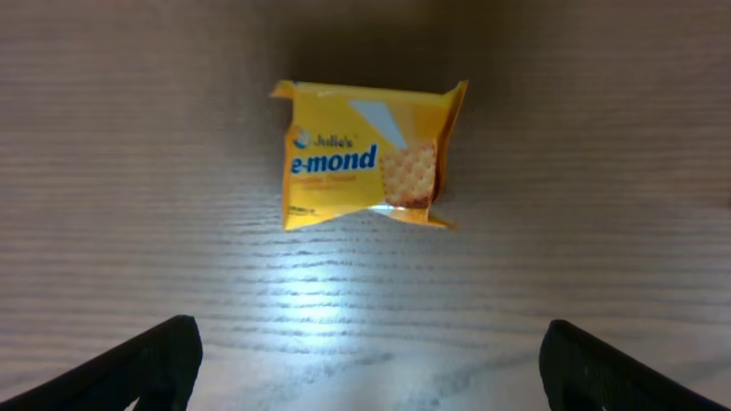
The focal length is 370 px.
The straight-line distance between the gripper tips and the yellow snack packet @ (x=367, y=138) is 0.070 m.
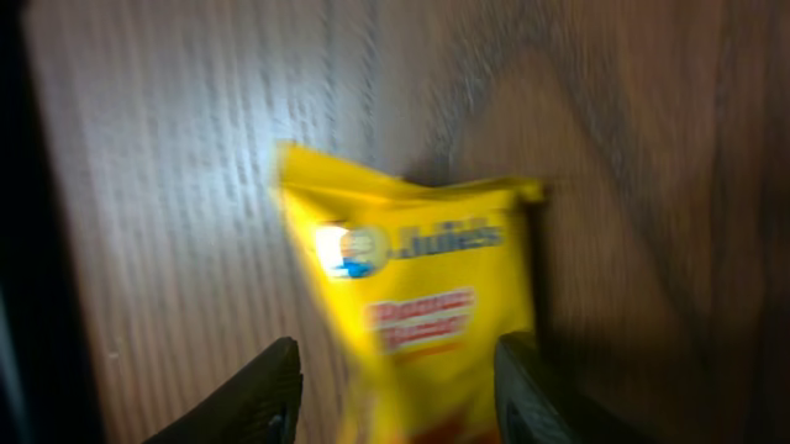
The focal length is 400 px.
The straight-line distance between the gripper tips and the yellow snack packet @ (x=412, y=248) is 0.031 m.
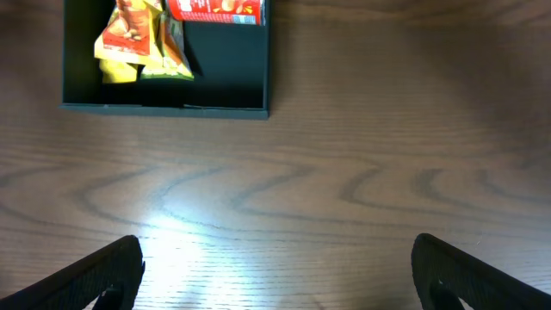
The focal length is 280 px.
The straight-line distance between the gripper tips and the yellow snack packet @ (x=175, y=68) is 0.273 m.
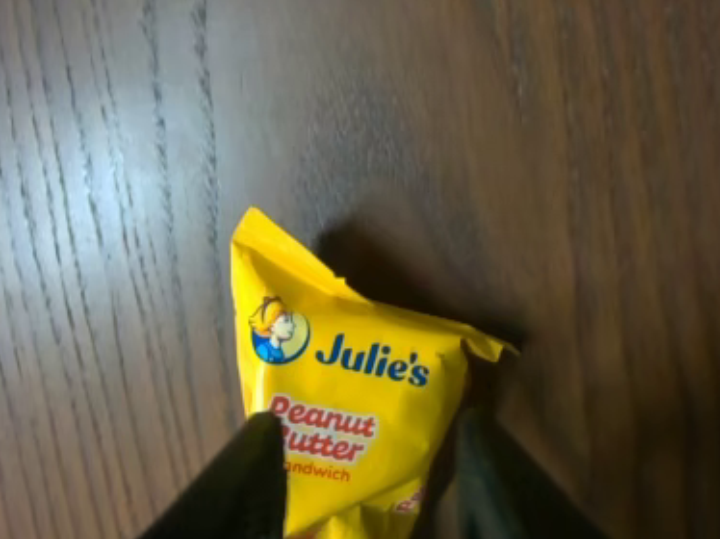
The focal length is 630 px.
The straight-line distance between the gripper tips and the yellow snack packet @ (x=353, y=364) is 0.027 m.
